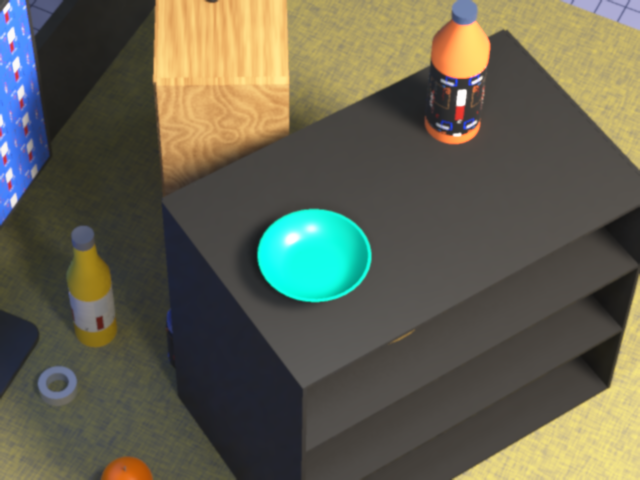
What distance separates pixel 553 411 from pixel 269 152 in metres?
0.61

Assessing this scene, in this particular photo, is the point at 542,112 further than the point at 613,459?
No

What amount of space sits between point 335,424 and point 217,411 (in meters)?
0.27

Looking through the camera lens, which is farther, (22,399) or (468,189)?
(22,399)

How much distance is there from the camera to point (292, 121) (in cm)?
300.6

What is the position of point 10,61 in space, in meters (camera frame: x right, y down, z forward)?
(-0.405, -0.234, 2.526)

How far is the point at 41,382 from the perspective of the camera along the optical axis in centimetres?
269.7

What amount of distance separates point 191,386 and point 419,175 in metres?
0.47

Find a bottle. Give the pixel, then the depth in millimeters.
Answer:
[90, 292], 2644 millimeters

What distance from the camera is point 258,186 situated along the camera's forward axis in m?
2.36

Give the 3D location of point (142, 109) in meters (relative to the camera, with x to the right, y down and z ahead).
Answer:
(-0.277, -0.204, 3.016)

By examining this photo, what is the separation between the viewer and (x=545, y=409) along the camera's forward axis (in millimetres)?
2699

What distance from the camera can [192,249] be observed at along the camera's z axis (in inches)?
91.33

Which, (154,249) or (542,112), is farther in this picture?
(154,249)

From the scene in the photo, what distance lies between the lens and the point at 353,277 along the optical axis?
2.26m

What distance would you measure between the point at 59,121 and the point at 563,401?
2.914 ft

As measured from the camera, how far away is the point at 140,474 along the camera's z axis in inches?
101.11

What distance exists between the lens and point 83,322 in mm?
2707
